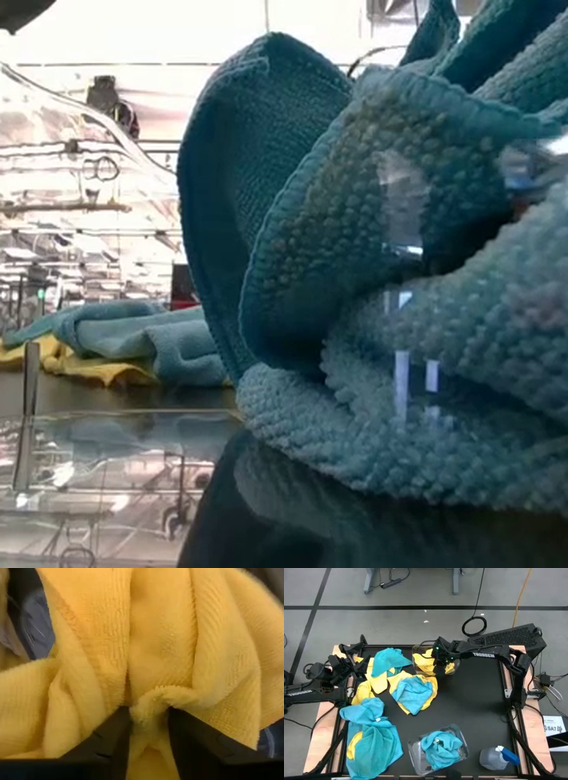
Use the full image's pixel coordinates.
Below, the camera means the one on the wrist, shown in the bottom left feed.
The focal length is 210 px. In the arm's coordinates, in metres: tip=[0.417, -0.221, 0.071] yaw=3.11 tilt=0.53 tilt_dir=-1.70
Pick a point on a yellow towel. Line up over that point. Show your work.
Yellow towel: at (168, 645)
Going straight down, the gripper lands at: (150, 715)
Offset right in the image ≈ 0.004 m
Offset up in the image ≈ 0.030 m
Image right, in the arm's axes = (cos(yaw), sin(yaw)) = (cos(3.11), sin(3.11)) = (-1.000, 0.032)
Image up, in the arm's axes = (-sin(yaw), cos(yaw)) = (-0.032, -1.000)
Move = offset right · image right + offset up · image up = 0.004 · (-1.000, 0.032) + 0.030 · (-0.032, -1.000) = (-0.005, -0.030) m
New position = tip + move = (0.417, -0.221) + (-0.005, -0.030) = (0.412, -0.251) m
Distance to move = √((-0.005)² + (-0.030)²) = 0.030 m
Lined up before moving (within 0.02 m)? 0.030 ≥ 0.02, so no
